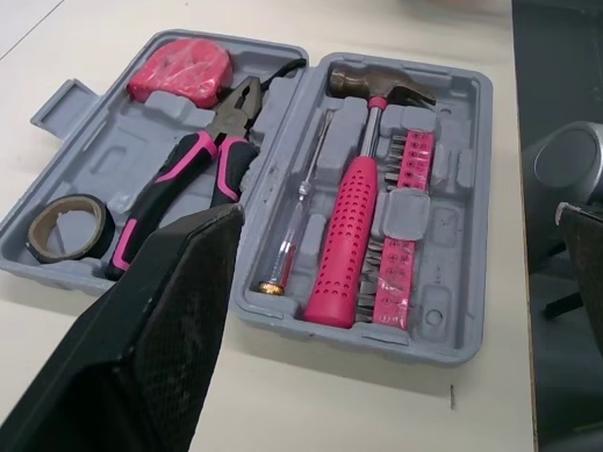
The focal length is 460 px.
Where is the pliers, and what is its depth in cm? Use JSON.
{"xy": [223, 141], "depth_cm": 26.9}
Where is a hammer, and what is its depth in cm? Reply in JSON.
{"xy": [331, 306], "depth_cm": 20.9}
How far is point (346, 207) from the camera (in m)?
0.244
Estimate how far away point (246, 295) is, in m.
0.211
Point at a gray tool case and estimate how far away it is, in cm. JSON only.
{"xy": [117, 138], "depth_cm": 28.7}
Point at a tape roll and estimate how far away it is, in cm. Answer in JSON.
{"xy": [73, 202], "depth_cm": 24.7}
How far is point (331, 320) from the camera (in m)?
0.206
